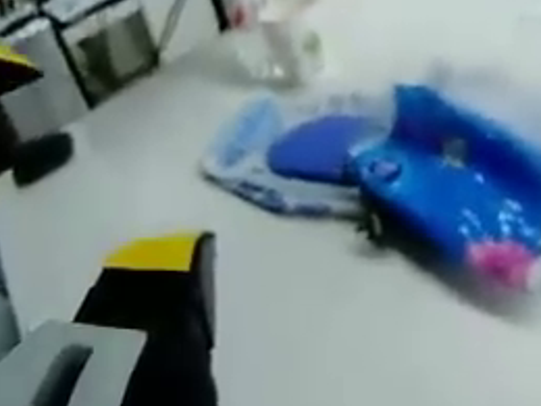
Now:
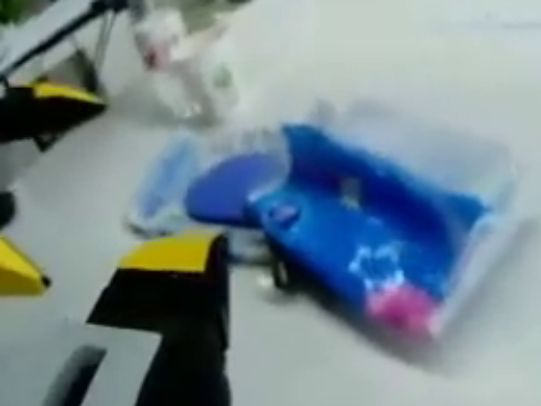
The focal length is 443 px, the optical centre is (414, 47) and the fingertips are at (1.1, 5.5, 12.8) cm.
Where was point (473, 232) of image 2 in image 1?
out of view
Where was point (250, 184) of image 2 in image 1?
[349, 140]
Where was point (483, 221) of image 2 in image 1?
out of view
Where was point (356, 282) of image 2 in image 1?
[457, 234]
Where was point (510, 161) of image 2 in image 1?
out of view
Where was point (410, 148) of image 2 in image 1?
[517, 115]
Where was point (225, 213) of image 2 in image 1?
[314, 168]
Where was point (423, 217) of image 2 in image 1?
[524, 177]
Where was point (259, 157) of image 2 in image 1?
[349, 119]
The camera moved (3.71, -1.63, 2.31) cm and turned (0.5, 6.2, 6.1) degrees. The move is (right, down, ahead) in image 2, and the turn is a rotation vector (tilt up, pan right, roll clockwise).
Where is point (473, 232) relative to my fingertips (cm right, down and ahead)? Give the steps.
In image 1: out of view, so can't triangulate
Depth ≈ 17.4 cm
Right of the camera ≈ 2.5 cm
Down from the camera ≈ 7.8 cm
From the fingertips = (right, down, depth) - fingertips = (2.5, 7.8, 17.4) - (1.1, 5.5, 12.8) = (1.4, 2.3, 4.6) cm
If I closed now, would that point be between the fingertips? no
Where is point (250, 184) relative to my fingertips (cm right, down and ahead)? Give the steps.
In image 1: (349, 140)
Lens distortion: too large to triangulate
Depth ≈ 29.9 cm
Right of the camera ≈ -12.1 cm
Down from the camera ≈ 10.1 cm
From the fingertips = (right, down, depth) - fingertips = (-12.1, 10.1, 29.9) - (1.1, 5.5, 12.8) = (-13.2, 4.6, 17.1) cm
If I closed now, would that point be between the fingertips? no
